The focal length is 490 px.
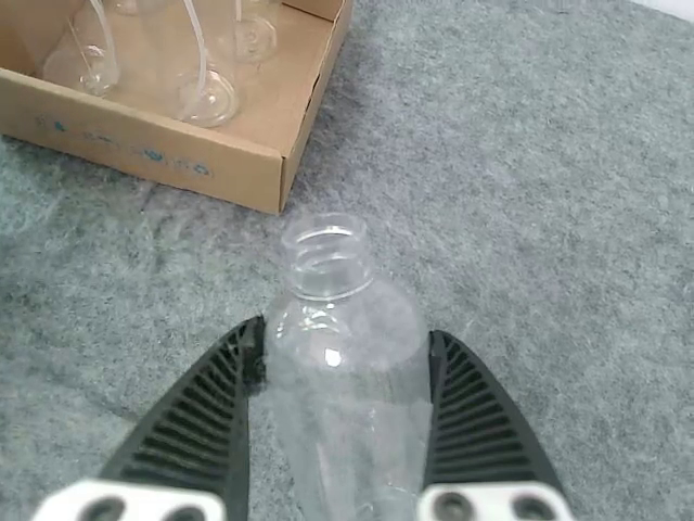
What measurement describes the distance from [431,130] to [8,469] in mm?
270

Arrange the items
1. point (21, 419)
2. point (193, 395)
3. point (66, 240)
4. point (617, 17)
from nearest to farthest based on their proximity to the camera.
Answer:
point (193, 395), point (21, 419), point (66, 240), point (617, 17)

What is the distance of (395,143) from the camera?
29.3 cm

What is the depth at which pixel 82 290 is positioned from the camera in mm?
228

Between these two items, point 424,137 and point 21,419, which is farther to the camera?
point 424,137

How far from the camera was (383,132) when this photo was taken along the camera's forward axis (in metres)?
0.295

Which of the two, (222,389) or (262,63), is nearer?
(222,389)

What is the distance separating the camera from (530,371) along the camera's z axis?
0.815 feet

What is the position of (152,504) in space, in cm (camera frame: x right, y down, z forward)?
(-3.1, 3.6, 7.4)

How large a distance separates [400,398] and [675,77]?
36.2cm

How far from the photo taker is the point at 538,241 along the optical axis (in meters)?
0.281

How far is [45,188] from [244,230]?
3.93 inches

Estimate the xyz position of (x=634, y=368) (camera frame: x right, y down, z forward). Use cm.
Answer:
(14.6, 5.6, 25.8)

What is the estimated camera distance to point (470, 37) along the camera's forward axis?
13.46 inches

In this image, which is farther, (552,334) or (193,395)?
(552,334)

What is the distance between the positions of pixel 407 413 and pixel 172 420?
62 mm

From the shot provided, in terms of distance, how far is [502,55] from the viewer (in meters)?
0.339

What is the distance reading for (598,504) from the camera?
0.744ft

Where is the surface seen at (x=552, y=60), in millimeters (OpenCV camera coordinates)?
(137, -141, 346)

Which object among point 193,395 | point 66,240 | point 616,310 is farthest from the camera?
point 616,310

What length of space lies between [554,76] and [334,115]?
161 mm

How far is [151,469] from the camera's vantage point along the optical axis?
8.3 centimetres

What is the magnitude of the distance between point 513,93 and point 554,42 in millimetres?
65
